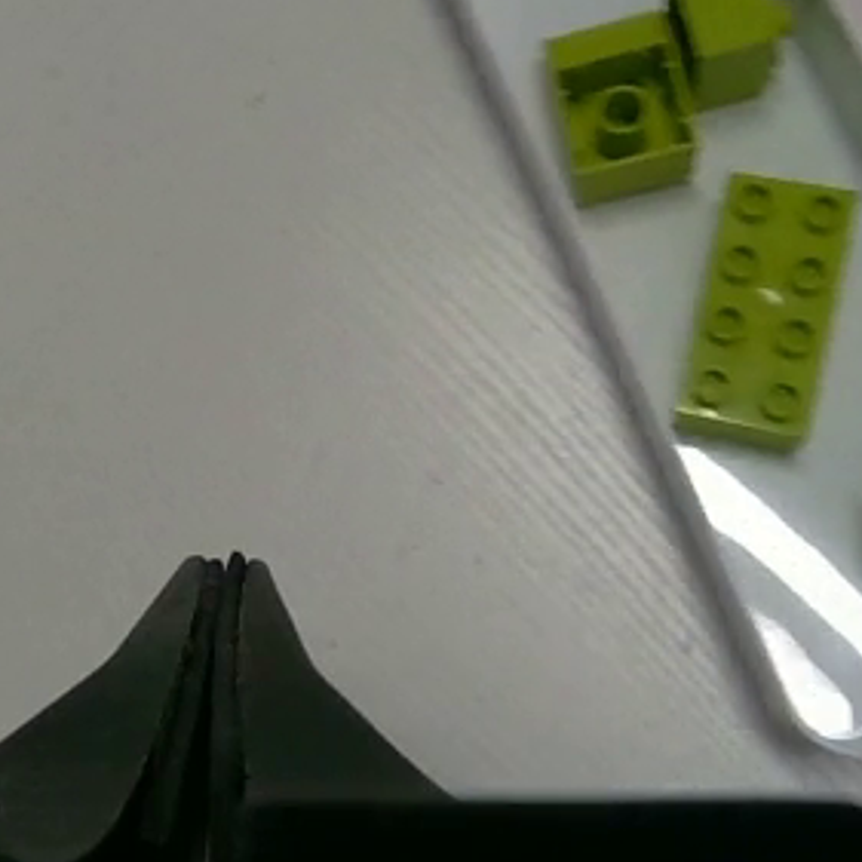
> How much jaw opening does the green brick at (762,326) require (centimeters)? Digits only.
3.1
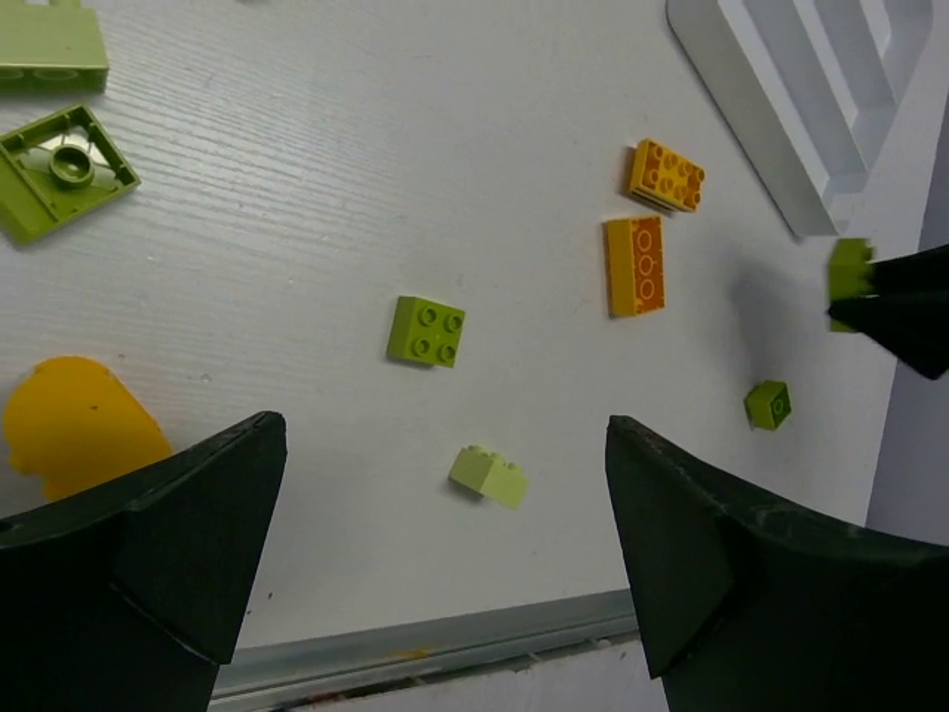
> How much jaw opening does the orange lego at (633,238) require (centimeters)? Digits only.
3.7
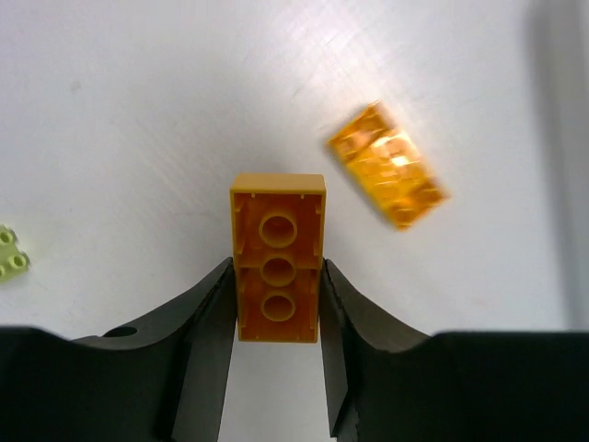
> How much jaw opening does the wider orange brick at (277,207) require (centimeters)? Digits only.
3.4
